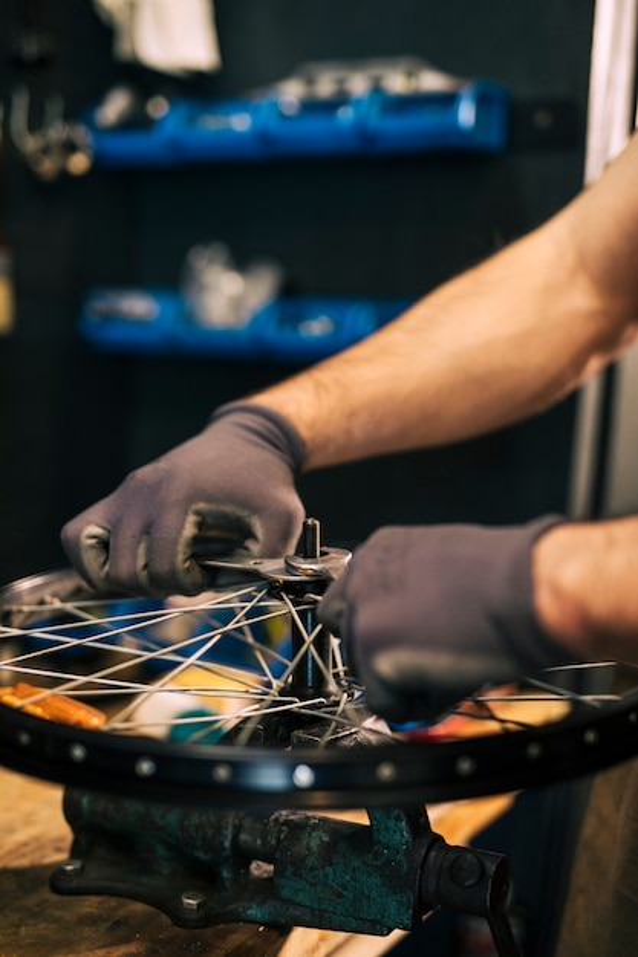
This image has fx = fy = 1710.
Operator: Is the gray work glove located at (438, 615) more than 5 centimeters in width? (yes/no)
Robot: Yes.
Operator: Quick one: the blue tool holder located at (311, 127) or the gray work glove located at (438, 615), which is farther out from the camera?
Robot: The blue tool holder.
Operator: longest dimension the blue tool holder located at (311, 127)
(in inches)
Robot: 19.6 inches.
